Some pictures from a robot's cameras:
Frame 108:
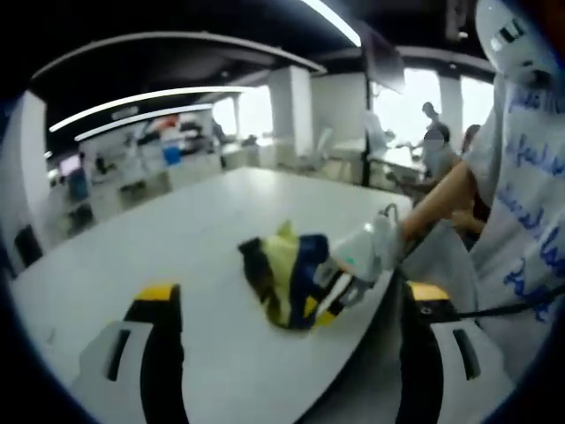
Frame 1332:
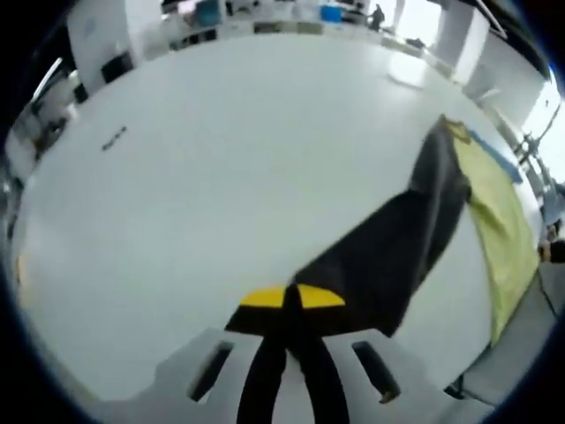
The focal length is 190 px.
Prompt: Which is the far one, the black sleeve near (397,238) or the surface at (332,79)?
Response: surface at (332,79)

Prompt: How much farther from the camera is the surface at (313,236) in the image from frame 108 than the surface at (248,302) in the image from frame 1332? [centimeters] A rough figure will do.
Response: 33

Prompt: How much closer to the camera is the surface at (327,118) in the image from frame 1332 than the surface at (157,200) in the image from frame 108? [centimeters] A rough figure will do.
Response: 66

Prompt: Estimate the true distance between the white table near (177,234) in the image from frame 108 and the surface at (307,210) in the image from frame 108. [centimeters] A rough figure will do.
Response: 48

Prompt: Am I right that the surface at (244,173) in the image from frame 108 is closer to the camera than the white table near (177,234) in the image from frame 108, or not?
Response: no

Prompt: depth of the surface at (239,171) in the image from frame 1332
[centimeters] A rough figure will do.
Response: 18

